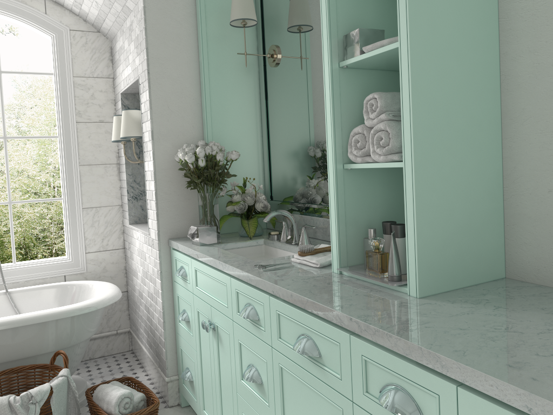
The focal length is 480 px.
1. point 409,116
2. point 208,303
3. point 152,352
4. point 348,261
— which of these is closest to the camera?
point 409,116

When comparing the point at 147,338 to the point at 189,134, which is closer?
the point at 189,134

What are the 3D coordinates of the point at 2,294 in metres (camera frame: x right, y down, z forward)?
(-2.04, 0.80, 3.57)

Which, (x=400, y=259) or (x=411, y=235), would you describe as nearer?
(x=411, y=235)

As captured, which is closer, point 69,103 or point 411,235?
point 411,235

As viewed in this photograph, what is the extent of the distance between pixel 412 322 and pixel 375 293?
1.03 feet

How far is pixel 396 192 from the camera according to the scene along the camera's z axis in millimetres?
2118

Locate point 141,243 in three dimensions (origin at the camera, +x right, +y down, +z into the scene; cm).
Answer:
(-102, 43, 362)

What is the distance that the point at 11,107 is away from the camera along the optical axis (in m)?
8.26

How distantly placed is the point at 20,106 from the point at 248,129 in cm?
659

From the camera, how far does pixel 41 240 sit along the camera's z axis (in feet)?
28.0

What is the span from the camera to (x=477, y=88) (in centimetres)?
170

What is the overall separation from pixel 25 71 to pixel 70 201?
5499 mm

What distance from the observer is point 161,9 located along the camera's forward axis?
10.4 ft

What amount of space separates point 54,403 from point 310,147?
1993 mm

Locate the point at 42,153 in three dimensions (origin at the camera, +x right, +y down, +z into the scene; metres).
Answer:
(-4.16, -0.61, 8.51)

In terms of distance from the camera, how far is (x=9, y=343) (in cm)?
293

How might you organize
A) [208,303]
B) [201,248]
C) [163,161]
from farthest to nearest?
[163,161] > [201,248] > [208,303]

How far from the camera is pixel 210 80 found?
327 centimetres

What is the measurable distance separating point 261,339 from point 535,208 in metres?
1.18

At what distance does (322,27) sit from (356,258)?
3.18 feet

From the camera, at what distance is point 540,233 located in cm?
166

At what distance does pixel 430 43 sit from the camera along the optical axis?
159 cm
